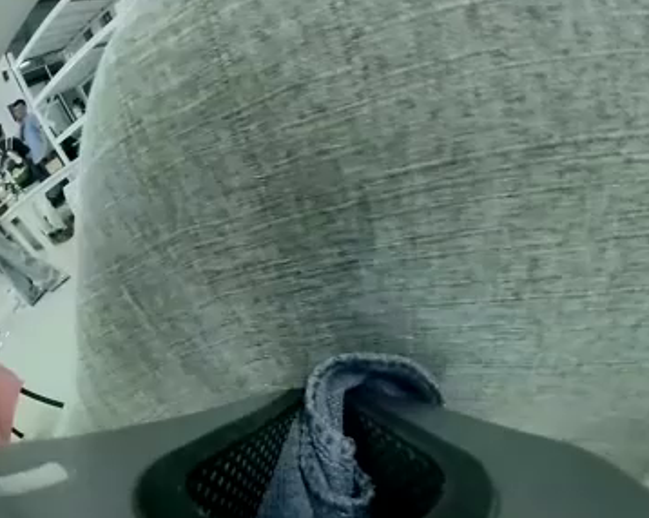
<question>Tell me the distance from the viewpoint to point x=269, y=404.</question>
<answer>Roughly 91 mm</answer>
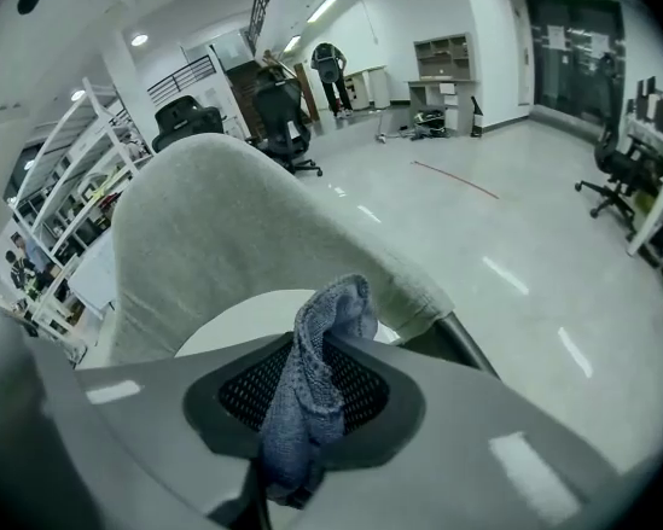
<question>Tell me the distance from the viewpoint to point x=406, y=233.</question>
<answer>Roughly 1027 mm</answer>
